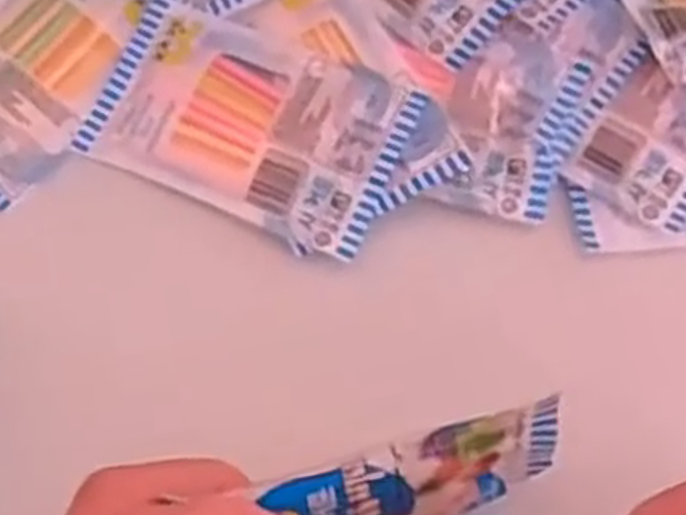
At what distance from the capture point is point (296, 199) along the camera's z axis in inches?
13.84

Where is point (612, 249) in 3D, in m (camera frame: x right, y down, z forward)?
(0.088, -0.003, 0.364)

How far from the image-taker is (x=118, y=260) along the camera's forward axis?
35.7 cm

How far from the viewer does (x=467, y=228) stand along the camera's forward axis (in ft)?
1.192

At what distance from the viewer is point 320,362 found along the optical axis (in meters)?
0.365

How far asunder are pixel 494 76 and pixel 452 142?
29 mm

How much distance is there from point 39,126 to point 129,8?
0.054 metres

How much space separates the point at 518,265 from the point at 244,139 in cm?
9.9

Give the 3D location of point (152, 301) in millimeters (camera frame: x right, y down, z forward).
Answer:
(-63, 14, 359)

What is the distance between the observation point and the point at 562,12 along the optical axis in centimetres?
37.4

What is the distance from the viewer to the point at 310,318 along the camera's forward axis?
363mm

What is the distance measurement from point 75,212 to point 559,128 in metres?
0.162

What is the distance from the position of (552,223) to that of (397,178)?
5.3 cm

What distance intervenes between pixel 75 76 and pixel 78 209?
0.156ft

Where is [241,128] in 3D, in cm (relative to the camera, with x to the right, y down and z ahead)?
(-3.3, -4.2, 35.9)

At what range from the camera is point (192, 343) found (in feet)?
1.184

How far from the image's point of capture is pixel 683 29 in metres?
0.367

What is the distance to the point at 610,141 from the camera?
36.8cm
